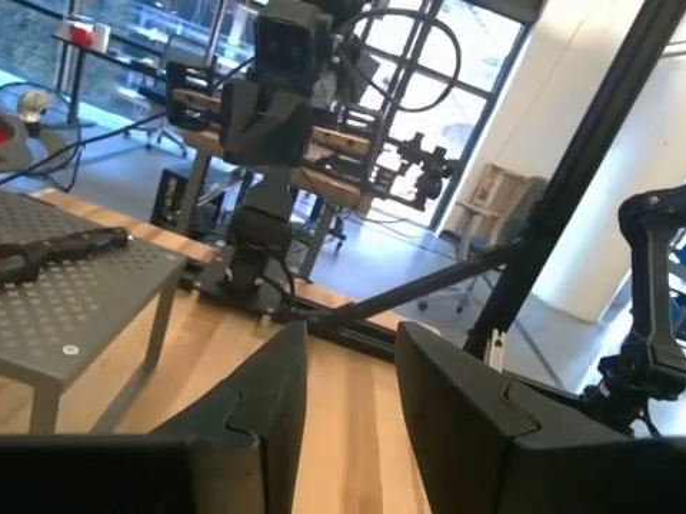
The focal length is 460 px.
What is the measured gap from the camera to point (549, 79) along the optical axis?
400.7cm

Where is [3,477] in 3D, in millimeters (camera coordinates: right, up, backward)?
(-26, -17, -33)

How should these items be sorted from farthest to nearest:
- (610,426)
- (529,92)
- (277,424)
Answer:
(529,92) → (610,426) → (277,424)

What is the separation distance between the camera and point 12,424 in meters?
0.357

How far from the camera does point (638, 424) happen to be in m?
0.772

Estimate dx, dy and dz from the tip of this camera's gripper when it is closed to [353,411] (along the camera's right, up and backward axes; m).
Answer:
(0.008, -0.164, -0.438)

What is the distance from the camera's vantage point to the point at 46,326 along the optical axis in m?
0.278

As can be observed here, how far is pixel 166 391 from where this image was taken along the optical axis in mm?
460

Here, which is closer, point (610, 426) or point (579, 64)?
point (610, 426)

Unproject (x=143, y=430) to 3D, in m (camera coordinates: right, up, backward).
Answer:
(-0.180, -0.157, -0.404)

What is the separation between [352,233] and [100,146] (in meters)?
2.243

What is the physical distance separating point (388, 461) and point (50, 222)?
0.407 meters

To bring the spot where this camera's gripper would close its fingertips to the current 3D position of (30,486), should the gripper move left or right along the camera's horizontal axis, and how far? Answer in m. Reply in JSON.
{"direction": "left", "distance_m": 0.028}

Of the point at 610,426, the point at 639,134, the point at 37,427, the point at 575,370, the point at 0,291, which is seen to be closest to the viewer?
the point at 37,427

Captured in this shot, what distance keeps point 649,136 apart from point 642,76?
3744 mm

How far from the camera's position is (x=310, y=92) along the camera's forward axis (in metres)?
0.372

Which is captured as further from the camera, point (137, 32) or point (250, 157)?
point (137, 32)

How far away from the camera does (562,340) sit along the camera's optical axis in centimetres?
360.6

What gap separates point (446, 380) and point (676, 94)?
4435mm

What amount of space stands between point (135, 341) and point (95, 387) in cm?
8.8

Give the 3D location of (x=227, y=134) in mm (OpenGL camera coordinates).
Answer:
(-84, 88, -331)

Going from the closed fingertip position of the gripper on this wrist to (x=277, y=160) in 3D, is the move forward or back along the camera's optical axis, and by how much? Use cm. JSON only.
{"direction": "forward", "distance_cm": 25.0}

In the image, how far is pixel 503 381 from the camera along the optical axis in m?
0.076

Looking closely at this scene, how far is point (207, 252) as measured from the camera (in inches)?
31.59

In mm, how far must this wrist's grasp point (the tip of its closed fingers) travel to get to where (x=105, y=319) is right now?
261

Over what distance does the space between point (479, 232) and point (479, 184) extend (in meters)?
0.841

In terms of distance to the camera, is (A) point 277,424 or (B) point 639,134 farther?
(B) point 639,134
